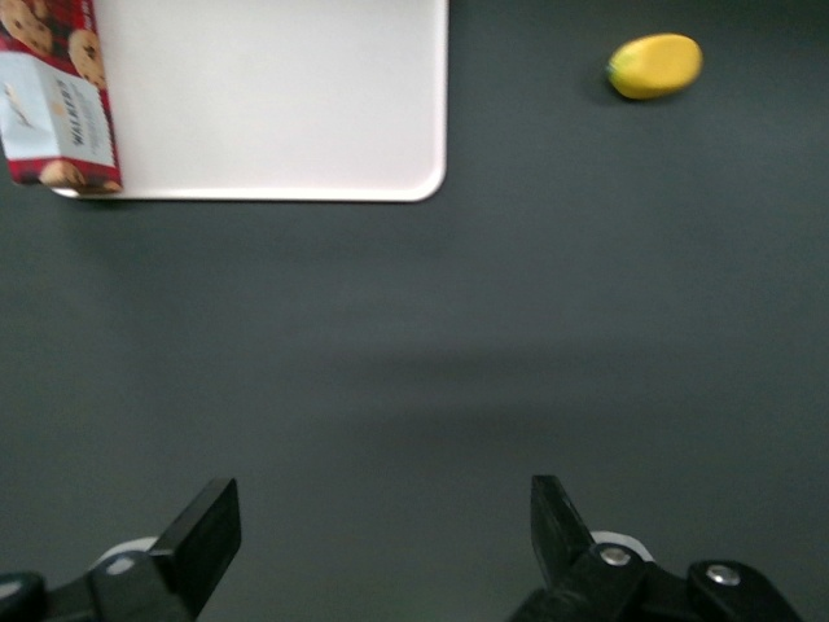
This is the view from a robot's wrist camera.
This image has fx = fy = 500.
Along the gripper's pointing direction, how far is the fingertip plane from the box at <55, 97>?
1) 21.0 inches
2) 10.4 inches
2) 10.4 inches
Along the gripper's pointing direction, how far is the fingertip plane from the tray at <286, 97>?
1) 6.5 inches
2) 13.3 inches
2) 13.3 inches
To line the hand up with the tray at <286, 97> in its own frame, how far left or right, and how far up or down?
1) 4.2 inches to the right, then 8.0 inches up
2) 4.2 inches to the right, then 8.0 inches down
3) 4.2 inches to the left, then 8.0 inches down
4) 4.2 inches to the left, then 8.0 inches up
4) 4.2 inches to the left, then 8.0 inches up
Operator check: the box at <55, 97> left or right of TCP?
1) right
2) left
2) left
